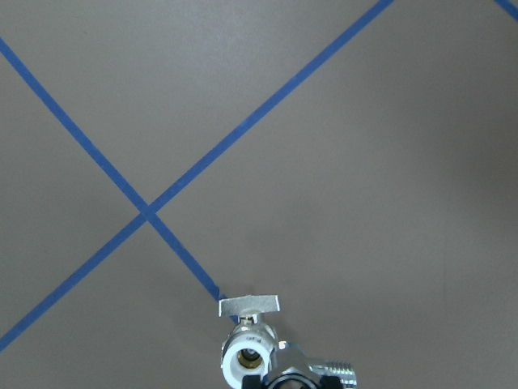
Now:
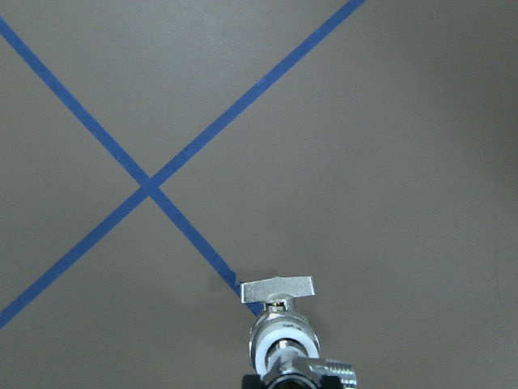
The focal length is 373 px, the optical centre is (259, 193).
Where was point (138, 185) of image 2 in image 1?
[138, 212]
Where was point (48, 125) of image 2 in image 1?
[64, 158]
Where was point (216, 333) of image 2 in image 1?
[202, 338]
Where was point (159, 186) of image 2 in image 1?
[156, 212]
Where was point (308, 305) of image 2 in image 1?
[279, 316]
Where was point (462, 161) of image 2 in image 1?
[417, 194]
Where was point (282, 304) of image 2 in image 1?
[251, 318]
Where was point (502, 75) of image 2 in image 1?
[455, 118]
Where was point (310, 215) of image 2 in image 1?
[283, 239]
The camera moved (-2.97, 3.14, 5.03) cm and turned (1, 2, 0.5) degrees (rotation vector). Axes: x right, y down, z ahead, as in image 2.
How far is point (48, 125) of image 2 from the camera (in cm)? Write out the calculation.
Same point in image 1: (64, 158)
Lens distortion: small
With the camera's turn undone = (64, 158) rotated by (-1, -2, -0.5) degrees = (47, 166)
Shift in y = 166 - 125 = 41 px
Pixels from centre = 166 - 193 = -27 px
Depth = (focal length · move down - pixels from centre · move ahead) / shift = (373 · 3.14 - (-27) · 5.03) / 41 = (1171.22 - (-135.81)) / 41 = 1307.03 / 41 = 31.9 cm
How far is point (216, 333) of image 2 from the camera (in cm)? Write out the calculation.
Same point in image 1: (202, 338)
Lens distortion: small
With the camera's turn undone = (202, 338) rotated by (-1, -2, -0.5) degrees = (189, 347)
Shift in x = 189 - 216 = -27 px
Pixels from centre = 189 - 259 = -70 px
Depth = (focal length · move right - pixels from centre · move ahead) / shift = (373 · (-2.97) - (-70) · 5.03) / (-27) = (-1107.81 - (-352.1)) / (-27) = -755.71 / (-27) = 28.0 cm
